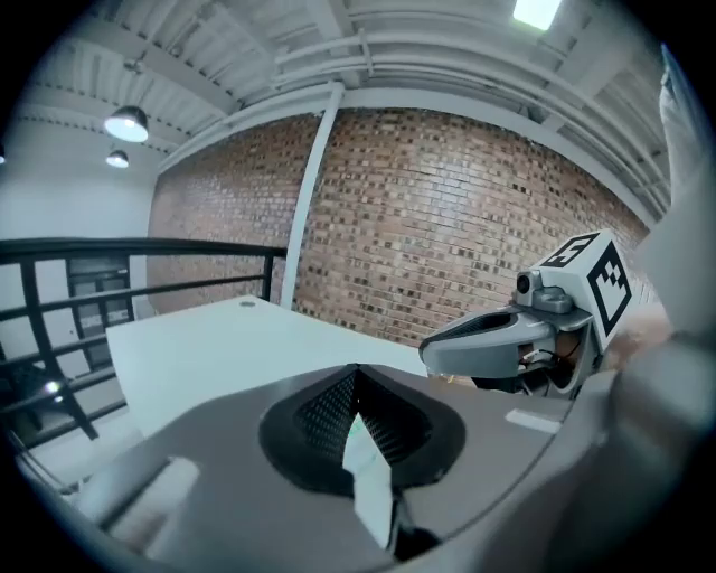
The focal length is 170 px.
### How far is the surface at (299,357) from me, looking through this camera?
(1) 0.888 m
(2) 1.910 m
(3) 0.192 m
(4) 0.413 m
(4)

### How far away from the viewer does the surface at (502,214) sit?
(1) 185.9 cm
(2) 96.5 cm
(2)

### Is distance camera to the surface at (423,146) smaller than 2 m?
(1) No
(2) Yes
(2)

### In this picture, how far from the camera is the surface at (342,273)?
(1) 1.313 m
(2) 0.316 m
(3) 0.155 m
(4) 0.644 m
(1)

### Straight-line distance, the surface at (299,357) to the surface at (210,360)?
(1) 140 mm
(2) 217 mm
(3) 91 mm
(2)

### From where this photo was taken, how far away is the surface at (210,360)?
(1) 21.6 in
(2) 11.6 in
(2)

